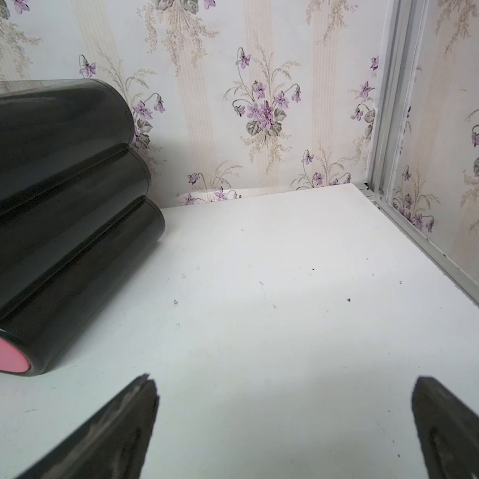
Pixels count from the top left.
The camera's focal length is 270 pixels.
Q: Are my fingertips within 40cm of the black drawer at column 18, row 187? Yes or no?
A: yes
